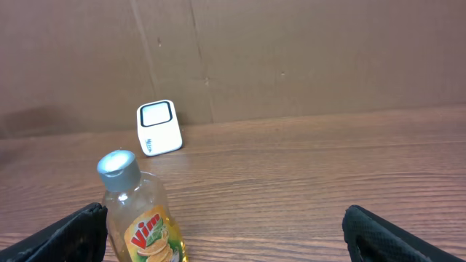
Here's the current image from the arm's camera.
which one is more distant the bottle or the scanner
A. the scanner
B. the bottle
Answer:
A
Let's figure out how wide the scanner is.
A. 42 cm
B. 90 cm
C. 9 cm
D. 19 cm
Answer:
C
